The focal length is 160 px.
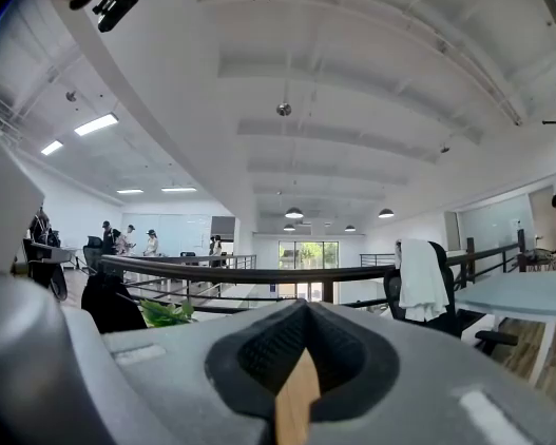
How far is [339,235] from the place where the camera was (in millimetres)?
6925

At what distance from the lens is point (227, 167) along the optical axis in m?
3.251

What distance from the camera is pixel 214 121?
7.542 ft

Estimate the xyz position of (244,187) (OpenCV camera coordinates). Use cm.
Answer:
(-104.2, -107.1, 483.6)

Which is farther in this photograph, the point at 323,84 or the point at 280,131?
the point at 280,131

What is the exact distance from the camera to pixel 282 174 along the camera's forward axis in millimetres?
4758

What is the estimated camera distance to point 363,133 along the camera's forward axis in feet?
9.802

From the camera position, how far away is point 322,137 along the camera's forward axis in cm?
322.6

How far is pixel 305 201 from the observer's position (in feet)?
20.602

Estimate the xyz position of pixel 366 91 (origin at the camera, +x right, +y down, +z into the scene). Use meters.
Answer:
(1.336, -2.138, 1.862)

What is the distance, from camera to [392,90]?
173.2 cm

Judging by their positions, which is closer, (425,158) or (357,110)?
(357,110)

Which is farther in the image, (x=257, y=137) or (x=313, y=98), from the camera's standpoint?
(x=257, y=137)

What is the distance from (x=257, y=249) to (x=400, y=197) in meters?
6.096

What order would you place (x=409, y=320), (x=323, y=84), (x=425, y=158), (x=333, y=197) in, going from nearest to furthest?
1. (x=409, y=320)
2. (x=323, y=84)
3. (x=425, y=158)
4. (x=333, y=197)

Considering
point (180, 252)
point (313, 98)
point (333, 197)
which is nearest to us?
point (313, 98)

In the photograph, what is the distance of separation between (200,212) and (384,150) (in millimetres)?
5796

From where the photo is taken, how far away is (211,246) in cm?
509.8

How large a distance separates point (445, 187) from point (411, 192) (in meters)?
1.239

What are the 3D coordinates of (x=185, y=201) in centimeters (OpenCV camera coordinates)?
(-325.8, -70.1, 531.6)

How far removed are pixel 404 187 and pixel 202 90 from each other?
242.88 inches

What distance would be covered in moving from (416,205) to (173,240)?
8.125 meters

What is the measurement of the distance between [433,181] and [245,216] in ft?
20.223
